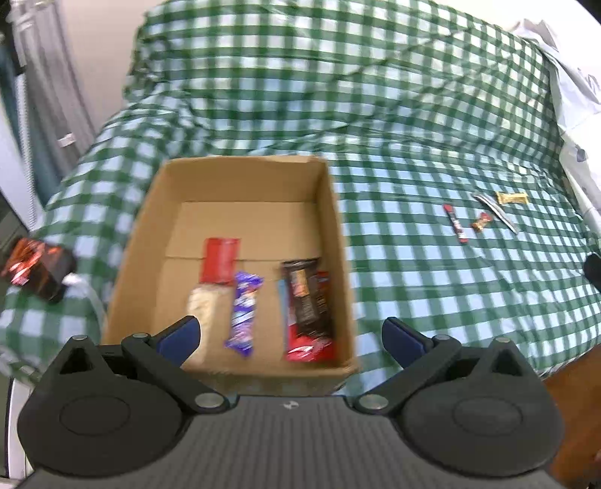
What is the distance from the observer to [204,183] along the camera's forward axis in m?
0.47

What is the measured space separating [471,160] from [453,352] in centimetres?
79.9

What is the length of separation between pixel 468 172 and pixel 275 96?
551 millimetres

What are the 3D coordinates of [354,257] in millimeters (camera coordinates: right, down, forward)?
(108, 10, 481)

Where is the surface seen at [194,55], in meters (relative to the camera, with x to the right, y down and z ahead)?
(-0.234, -0.465, 0.514)

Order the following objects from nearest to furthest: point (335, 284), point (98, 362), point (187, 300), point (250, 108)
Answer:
1. point (98, 362)
2. point (335, 284)
3. point (187, 300)
4. point (250, 108)

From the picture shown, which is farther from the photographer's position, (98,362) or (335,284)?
(335,284)

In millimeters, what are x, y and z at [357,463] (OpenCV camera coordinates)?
(12, 39, 40)

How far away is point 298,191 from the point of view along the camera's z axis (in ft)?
1.62

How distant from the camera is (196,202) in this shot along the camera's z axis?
50.5 centimetres

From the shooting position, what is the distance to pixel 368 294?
1.432 ft

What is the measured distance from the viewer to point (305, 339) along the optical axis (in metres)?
0.35

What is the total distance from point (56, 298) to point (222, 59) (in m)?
0.59

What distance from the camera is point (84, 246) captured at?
29.5 centimetres

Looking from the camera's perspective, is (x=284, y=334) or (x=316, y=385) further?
(x=284, y=334)

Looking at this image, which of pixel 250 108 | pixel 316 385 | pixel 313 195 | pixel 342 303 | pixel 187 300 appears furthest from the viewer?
pixel 250 108

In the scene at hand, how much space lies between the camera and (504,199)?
567 mm

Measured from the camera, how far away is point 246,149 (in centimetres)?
64.4

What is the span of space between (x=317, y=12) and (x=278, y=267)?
0.58m

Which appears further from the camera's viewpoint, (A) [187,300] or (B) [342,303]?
(A) [187,300]

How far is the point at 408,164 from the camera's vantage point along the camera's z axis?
641mm

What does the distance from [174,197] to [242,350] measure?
301 millimetres

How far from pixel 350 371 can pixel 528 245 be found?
590 mm
